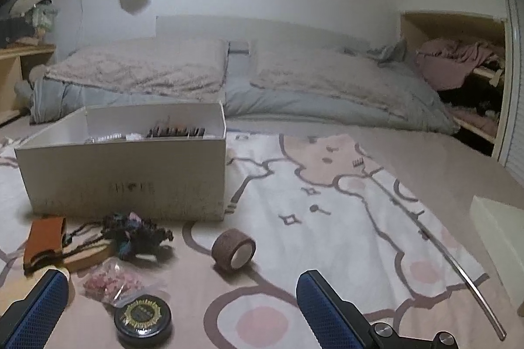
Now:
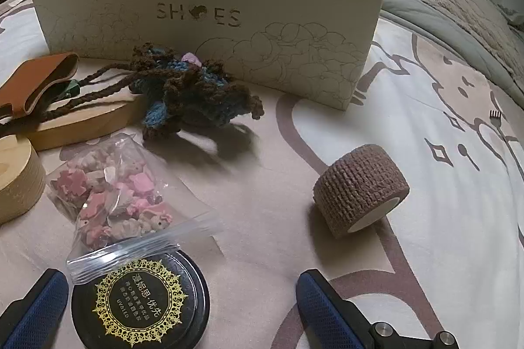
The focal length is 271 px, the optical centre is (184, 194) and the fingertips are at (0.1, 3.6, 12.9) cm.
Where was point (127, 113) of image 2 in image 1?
[108, 250]
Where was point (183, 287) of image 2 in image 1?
[158, 304]
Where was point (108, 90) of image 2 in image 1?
[96, 239]
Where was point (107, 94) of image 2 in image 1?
[97, 241]
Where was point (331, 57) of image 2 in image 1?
[206, 196]
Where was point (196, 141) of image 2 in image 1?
[145, 257]
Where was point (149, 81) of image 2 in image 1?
[116, 232]
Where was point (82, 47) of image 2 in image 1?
[59, 208]
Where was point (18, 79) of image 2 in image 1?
[40, 234]
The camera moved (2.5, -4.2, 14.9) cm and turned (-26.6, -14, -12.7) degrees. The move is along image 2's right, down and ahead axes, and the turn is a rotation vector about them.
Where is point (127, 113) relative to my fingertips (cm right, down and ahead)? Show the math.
Same point in image 1: (108, 250)
Lens distortion: small
Without the rotation = (108, 250) rotated by (26.6, 14, 12.7) degrees = (180, 112)
Parallax in x = 180 − 127 = 53 px
Pixels from centre = 180 − 184 = -4 px
Depth = (focal length × move right − pixels from centre × move ahead) ÷ parallax = (271 × 2.5 − (-4) × 14.9) ÷ 53 = (677.5 − (-59.6)) ÷ 53 = 737.1 ÷ 53 = 13.9 cm
Right of the camera ≈ -3.1 cm
Down from the camera ≈ -4.4 cm
Offset = (right, down, depth) − fingertips = (-3.1, -4.4, 13.9) − (0.1, 3.6, 12.9) = (-3.2, -8.0, 1.0) cm
Would the fingertips close on that exact spot? no
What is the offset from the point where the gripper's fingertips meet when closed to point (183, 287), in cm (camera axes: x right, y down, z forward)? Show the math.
Same point in image 1: (158, 304)
Lens distortion: too large to triangulate
Estimated depth ≈ 8.2 cm
Right of the camera = (x − centre x) × depth ÷ focal length = (183 − 184) × 8.2 ÷ 271 = 0.0 cm
Down from the camera = (y − centre y) × depth ÷ focal length = (287 − 194) × 8.2 ÷ 271 = 2.8 cm
Offset = (right, down, depth) − fingertips = (0.0, 2.8, 8.2) − (0.1, 3.6, 12.9) = (-0.1, -0.8, -4.7) cm
Would the fingertips close on that exact spot? no
